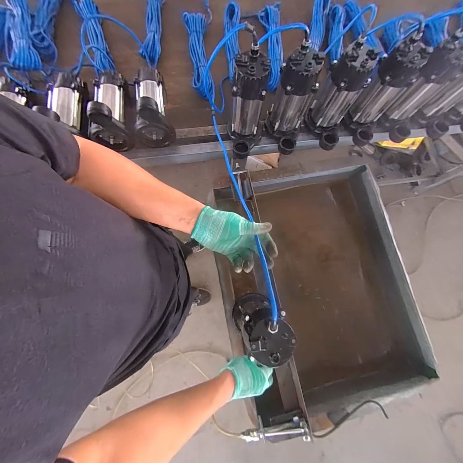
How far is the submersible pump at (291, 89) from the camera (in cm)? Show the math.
Edges: (312, 47), (280, 153)
True size ≈ 32.8 cm
Size in the image = √((312 - 280)² + (153 - 47)²) = 111 px
Focal length ≈ 200 px
Distance = focal length × true size / size in the image = 200 × 32.8 / 111 = 59.1 cm
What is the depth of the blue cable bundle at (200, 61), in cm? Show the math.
Edges: (192, 12), (205, 98)
True size ≈ 32.5 cm
Size in the image = √((205 - 192)² + (98 - 12)²) = 87 px
Distance = focal length × true size / size in the image = 200 × 32.5 / 87 = 74.7 cm
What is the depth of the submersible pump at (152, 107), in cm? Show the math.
Edges: (140, 68), (160, 148)
True size ≈ 25.8 cm
Size in the image = √((160 - 140)² + (148 - 68)²) = 82 px
Distance = focal length × true size / size in the image = 200 × 25.8 / 82 = 62.9 cm
